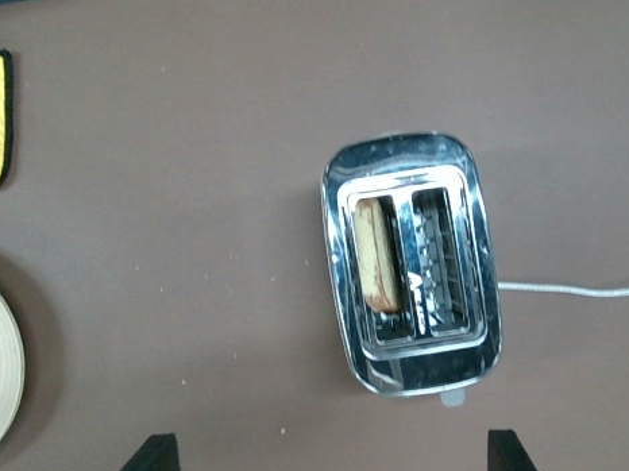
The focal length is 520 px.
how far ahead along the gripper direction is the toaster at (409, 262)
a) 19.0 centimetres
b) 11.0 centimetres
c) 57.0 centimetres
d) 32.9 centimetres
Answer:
d)
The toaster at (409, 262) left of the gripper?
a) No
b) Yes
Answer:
a)
